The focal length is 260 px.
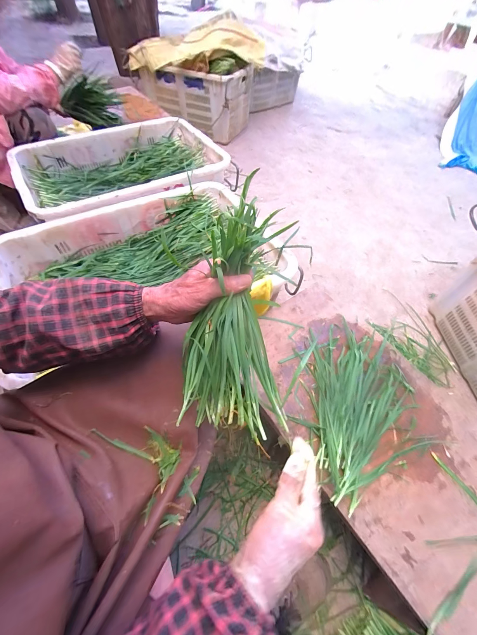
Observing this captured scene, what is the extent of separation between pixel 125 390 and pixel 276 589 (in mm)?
317

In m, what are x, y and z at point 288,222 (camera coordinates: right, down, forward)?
(0.269, -0.511, 1.374)

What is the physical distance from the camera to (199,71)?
4.604 ft

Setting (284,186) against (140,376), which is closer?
(140,376)

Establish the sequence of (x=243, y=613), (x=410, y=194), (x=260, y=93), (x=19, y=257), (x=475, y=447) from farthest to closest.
1. (x=260, y=93)
2. (x=410, y=194)
3. (x=19, y=257)
4. (x=475, y=447)
5. (x=243, y=613)

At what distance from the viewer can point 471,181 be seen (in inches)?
62.55

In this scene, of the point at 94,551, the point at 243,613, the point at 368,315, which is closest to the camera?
the point at 243,613

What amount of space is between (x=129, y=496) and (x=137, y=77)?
2157mm

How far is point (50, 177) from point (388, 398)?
1.275 meters

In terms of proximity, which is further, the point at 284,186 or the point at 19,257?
the point at 284,186

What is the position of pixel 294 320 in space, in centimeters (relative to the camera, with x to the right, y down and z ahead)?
(14.6, 0.8, 65.8)

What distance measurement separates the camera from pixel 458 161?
66.30 inches

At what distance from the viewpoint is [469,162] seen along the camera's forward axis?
169.8 cm

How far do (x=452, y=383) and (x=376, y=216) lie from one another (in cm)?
93.8

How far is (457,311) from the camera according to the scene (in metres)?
0.886

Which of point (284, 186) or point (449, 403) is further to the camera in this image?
point (284, 186)

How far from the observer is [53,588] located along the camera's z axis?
0.215 metres

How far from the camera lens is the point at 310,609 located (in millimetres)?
538

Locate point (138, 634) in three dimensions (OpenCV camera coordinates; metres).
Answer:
(-0.095, 0.305, 0.244)

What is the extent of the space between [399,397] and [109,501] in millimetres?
558

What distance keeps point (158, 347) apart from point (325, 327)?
42.7 centimetres

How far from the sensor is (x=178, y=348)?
0.433 m

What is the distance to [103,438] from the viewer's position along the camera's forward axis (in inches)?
15.77
